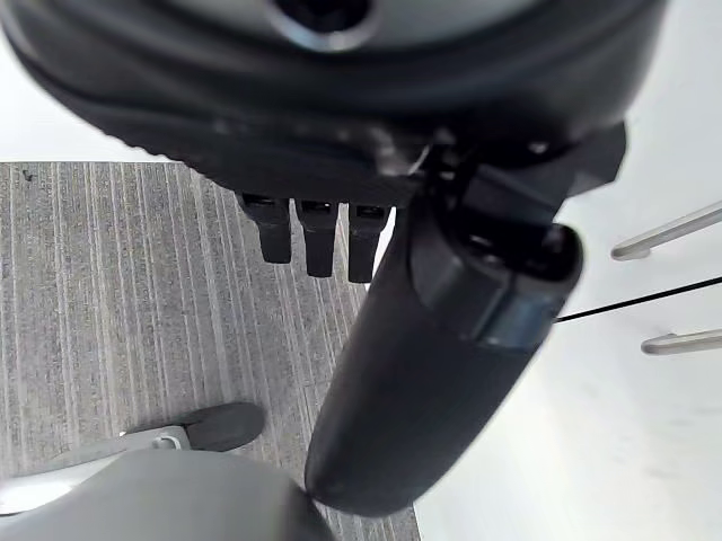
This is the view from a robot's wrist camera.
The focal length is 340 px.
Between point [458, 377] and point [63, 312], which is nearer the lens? point [458, 377]
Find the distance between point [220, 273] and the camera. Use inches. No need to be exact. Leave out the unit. 23
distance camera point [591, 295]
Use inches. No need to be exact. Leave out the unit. 9
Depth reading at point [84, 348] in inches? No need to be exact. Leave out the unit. 20
